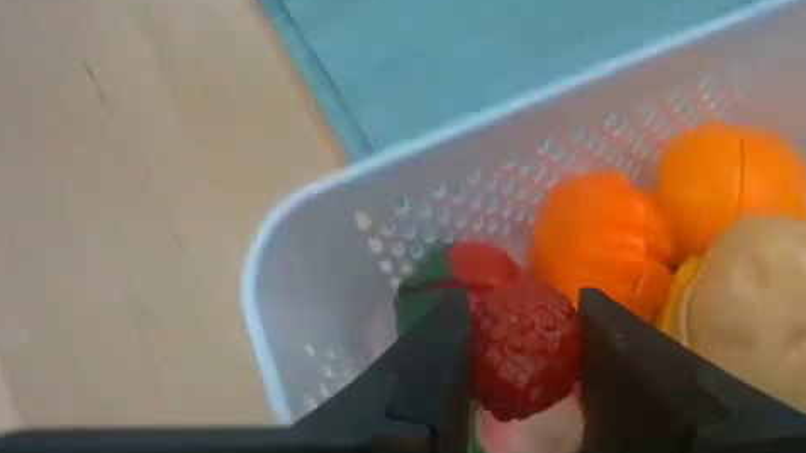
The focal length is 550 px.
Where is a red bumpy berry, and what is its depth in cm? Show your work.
Location: (526, 336)
Edges: (524, 277), (527, 416)
Span in the image = sqrt((527 - 524)^2 + (416 - 277)^2) = 139 px
Real span ≈ 2.6 cm
Distance from the camera = focal length * real span / span in the image = 550 * 2.6 / 139 = 10.3 cm
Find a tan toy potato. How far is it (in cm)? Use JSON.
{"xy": [769, 311], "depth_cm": 13.5}
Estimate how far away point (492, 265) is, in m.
0.172
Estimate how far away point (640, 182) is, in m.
0.199
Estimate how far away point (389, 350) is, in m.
0.076
